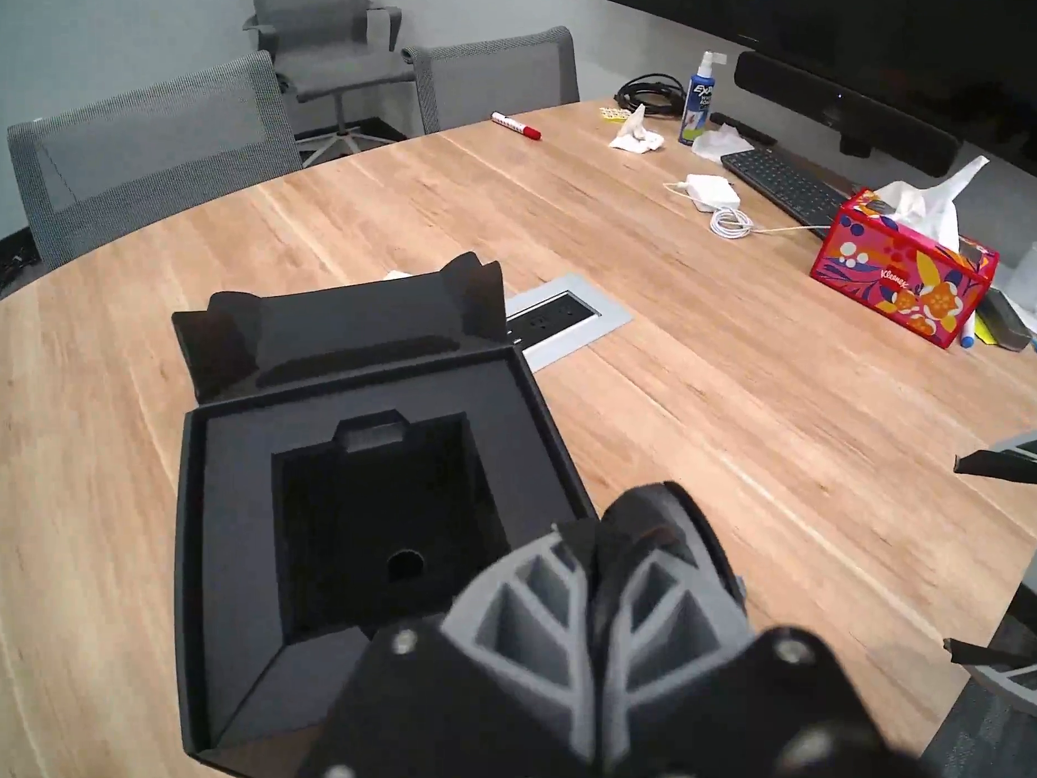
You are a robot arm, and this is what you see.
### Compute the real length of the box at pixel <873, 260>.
Approx. 22.6 cm

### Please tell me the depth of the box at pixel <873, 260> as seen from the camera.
Approx. 74.2 cm

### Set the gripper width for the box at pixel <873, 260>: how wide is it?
Approx. 12.2 cm

